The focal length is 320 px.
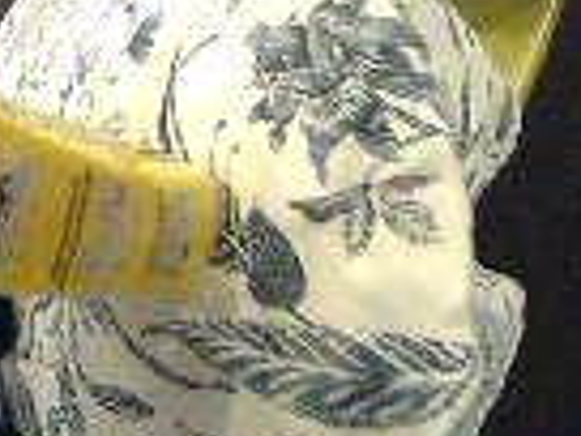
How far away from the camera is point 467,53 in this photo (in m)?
0.18

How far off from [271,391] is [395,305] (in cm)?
5.1

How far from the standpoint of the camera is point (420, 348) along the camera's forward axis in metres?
0.09

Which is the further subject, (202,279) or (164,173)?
(202,279)

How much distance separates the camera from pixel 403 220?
0.322 ft

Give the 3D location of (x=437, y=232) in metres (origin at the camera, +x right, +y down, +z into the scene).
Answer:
(0.043, 0.006, 0.094)

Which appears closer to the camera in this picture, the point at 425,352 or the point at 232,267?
the point at 425,352

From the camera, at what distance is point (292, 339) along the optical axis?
108 mm

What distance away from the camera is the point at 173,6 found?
156 millimetres

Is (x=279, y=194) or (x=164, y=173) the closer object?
(x=164, y=173)

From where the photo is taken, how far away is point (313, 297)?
0.11 metres

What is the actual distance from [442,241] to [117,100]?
7.15 inches

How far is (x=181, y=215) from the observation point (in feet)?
0.31

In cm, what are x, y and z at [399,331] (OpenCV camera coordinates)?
(3.3, 3.4, 9.6)

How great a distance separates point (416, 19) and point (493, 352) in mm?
130

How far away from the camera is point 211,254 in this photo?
0.409 ft

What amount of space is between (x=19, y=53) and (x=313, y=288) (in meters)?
0.47

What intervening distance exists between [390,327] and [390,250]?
2.3 cm

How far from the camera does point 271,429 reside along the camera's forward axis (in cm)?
10.7

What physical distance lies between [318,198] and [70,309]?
0.16 meters

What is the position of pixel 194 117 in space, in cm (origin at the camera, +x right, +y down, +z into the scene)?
(-4.3, -4.5, 13.7)
